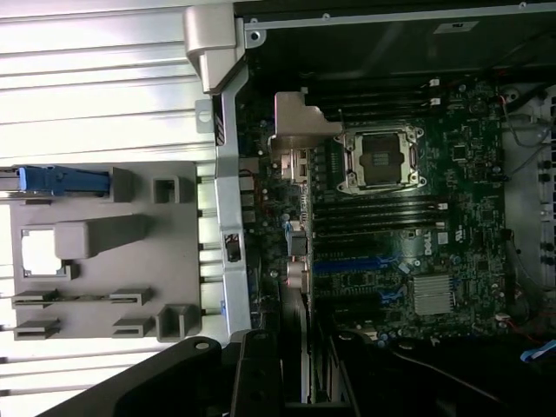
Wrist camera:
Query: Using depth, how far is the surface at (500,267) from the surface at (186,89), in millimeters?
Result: My estimate is 421 millimeters.
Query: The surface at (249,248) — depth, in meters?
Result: It's roughly 0.366 meters from the lens.
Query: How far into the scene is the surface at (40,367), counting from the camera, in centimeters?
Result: It's about 41.2 centimeters away.
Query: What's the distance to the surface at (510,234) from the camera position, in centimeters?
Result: Its depth is about 38.1 centimeters.
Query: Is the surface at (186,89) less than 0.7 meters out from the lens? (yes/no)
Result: yes
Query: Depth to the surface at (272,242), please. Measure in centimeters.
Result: Roughly 38.9 centimeters.
